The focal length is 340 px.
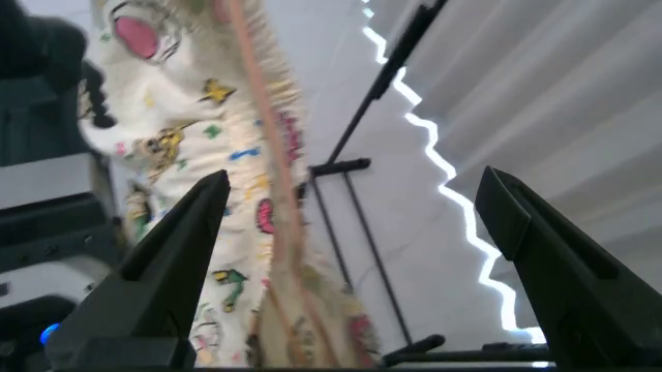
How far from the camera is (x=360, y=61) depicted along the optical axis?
163.1 cm

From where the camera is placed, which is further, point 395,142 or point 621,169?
point 395,142

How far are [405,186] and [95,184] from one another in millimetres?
1148

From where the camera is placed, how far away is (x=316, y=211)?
1237 mm

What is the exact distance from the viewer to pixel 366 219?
1.278 meters

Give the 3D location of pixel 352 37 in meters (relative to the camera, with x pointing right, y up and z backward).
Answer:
(0.122, 0.740, -1.689)

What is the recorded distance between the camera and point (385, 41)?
5.721ft

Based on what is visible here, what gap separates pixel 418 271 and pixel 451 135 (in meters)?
0.670

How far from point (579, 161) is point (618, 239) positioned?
10.21 inches

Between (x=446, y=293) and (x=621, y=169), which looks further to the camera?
(x=446, y=293)

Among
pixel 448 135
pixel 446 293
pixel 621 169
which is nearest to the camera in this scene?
pixel 621 169

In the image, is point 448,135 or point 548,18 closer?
point 548,18

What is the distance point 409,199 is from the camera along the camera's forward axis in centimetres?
137.3

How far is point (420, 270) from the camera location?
4.096ft

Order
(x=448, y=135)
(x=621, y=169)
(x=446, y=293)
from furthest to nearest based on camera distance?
1. (x=448, y=135)
2. (x=446, y=293)
3. (x=621, y=169)

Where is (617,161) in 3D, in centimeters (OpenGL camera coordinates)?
(84.9, 6.6, -97.0)

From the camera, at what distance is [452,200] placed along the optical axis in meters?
1.431

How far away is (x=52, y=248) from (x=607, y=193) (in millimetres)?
1338

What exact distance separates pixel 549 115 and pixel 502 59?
279mm

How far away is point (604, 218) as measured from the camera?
3.397 ft

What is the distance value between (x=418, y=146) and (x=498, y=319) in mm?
766

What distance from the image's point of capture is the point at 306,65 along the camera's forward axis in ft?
5.004

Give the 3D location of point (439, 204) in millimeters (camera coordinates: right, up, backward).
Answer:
(466, -83, -1404)
